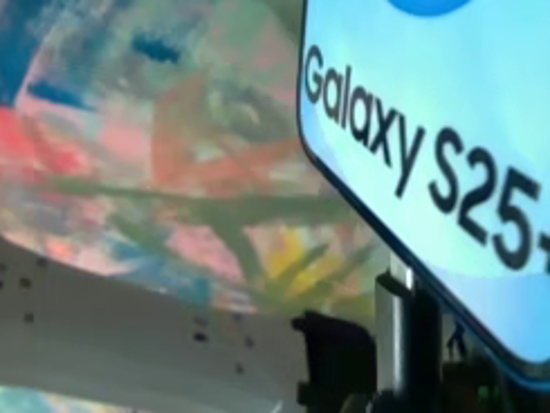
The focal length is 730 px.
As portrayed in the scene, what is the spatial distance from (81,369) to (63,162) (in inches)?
31.47

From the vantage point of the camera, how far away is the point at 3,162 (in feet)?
3.727

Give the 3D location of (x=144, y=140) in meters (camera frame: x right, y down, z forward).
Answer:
(-0.184, -0.098, 1.099)

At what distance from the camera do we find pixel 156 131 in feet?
3.552

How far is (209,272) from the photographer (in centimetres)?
135.9

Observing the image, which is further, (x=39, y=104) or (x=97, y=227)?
(x=97, y=227)

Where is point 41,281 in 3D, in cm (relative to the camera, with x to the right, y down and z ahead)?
(-11.1, 3.6, 37.7)

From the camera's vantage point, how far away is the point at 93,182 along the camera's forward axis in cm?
117.0

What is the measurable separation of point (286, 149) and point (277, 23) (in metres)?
0.229

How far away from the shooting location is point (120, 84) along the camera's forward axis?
3.331ft

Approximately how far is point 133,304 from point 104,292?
0.016 meters

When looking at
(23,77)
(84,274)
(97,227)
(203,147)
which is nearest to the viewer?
(84,274)

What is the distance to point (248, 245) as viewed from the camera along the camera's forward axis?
1.295 m

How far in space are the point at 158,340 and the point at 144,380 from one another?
2.1 centimetres

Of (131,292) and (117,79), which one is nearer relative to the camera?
(131,292)

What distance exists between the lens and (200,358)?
1.307 ft

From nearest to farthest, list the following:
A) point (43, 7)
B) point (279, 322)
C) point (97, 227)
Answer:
point (279, 322), point (43, 7), point (97, 227)

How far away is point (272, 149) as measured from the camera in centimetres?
111.0

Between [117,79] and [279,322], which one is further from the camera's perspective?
[117,79]

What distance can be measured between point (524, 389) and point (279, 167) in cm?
72.7

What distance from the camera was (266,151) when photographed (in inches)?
43.87

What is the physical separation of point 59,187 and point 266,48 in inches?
16.52

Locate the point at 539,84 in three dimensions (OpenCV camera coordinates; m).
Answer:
(0.026, -0.012, 0.068)
